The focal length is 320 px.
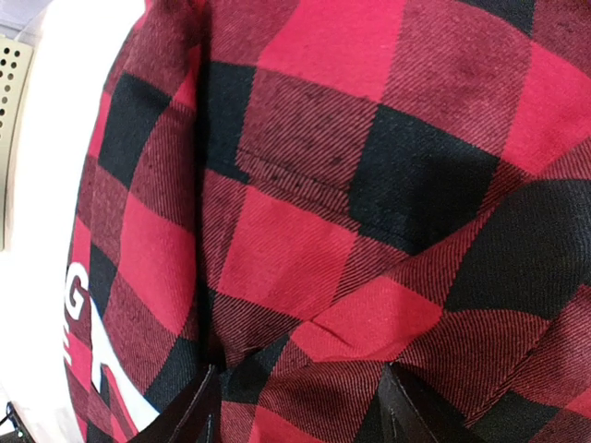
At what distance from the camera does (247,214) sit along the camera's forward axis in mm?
110

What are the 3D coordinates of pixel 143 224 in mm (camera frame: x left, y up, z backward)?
(62, -2, -117)

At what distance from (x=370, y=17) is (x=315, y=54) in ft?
0.07

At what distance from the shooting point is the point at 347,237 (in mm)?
96

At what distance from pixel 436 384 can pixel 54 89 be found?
33.6cm

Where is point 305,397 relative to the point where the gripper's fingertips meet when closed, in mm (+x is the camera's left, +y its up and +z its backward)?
(-2, -9, -4)

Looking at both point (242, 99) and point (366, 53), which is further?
point (242, 99)

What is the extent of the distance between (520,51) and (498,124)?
26 millimetres

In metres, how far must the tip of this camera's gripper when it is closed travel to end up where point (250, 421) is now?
0.04

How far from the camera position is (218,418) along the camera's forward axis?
0.09 meters

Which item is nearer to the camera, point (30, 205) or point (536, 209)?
point (536, 209)

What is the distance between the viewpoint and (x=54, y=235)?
201 mm

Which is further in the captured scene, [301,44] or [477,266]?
[301,44]

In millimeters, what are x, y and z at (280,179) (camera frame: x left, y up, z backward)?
(6, 14, -105)

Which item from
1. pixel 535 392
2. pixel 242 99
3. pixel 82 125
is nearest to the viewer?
pixel 535 392

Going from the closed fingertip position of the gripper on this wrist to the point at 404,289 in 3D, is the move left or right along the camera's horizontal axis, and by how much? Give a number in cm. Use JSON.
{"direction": "right", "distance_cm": 3.0}

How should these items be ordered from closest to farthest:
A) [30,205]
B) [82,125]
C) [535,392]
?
[535,392] < [82,125] < [30,205]

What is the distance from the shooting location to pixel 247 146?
10.9cm

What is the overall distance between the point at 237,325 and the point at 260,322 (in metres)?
0.01

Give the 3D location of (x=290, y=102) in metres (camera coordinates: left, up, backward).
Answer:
(0.002, 0.039, -0.100)

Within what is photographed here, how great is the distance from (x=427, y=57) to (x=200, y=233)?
101 millimetres

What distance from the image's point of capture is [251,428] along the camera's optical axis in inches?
4.20

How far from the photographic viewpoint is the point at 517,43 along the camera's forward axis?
69 mm

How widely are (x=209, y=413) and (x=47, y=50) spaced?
1.241ft

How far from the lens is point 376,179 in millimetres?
91

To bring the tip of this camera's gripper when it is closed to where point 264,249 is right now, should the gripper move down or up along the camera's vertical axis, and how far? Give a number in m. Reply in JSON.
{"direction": "up", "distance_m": 0.043}

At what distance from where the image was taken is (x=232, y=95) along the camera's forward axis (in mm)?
112
